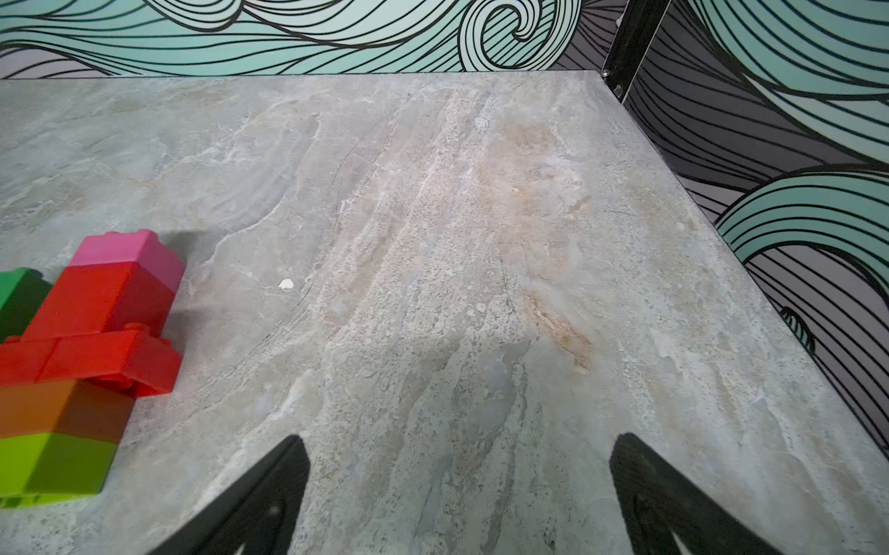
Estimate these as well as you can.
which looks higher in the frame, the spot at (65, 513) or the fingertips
In the frame, the fingertips appear higher than the spot at (65, 513).

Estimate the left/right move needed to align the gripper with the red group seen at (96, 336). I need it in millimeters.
Roughly 160 mm to the left.

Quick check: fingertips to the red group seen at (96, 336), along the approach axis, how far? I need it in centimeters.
The red group seen at (96, 336) is 4.9 cm ahead.

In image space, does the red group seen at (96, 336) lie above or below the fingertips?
In the shot, the red group seen at (96, 336) is above the fingertips.

